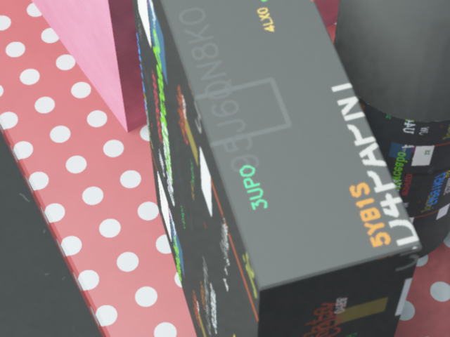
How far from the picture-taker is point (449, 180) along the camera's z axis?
1.953 feet

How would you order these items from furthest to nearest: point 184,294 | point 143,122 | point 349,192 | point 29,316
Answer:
point 29,316, point 143,122, point 184,294, point 349,192

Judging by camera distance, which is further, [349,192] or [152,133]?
[152,133]

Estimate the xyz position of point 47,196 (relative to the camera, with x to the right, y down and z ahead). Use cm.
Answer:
(-11.2, 1.8, 69.6)

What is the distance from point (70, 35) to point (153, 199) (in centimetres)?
12.6

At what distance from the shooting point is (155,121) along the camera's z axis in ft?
1.84

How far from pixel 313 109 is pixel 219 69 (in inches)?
1.50

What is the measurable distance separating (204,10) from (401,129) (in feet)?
0.55

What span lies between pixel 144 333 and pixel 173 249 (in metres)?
0.05

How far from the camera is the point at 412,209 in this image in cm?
61.2

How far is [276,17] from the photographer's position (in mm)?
412

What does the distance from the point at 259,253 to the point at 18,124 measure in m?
0.40

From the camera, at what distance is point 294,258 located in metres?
0.36

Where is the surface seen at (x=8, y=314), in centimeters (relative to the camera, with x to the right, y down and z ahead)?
(-26.6, 17.9, 135.2)

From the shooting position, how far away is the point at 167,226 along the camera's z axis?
0.65 meters

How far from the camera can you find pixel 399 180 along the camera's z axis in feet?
1.92

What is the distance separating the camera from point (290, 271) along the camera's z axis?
0.36 m

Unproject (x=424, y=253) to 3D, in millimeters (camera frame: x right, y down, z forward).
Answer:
(121, 51, 667)

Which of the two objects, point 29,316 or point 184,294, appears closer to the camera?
point 184,294

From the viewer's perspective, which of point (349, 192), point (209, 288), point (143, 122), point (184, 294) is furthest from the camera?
point (143, 122)

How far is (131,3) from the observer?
621 mm

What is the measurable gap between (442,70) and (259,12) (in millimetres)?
124
